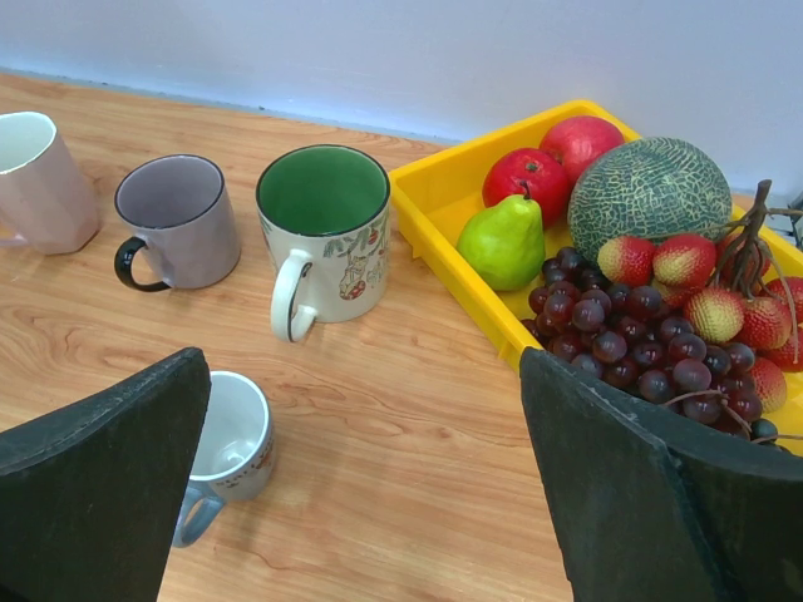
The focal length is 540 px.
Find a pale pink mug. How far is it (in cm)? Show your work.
Location: (39, 191)
Endpoints: (16, 245), (31, 112)
Size in the image = sqrt((31 - 16)^2 + (245 - 112)^2) = 134 px
True size ≈ 11.8 cm
Distance from the camera = focal length * true size / size in the image = 540 * 11.8 / 134 = 47.6 cm
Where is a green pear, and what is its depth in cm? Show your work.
Location: (501, 238)
Endpoints: (481, 212), (539, 270)
Size in the image = sqrt((539 - 481)^2 + (270 - 212)^2) = 82 px
True size ≈ 6.9 cm
Distance from the camera = focal length * true size / size in the image = 540 * 6.9 / 82 = 45.4 cm
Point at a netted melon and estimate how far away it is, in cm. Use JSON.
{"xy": [653, 193], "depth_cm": 39.3}
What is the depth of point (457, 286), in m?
0.452
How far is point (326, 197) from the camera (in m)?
0.461
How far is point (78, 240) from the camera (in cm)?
50.8
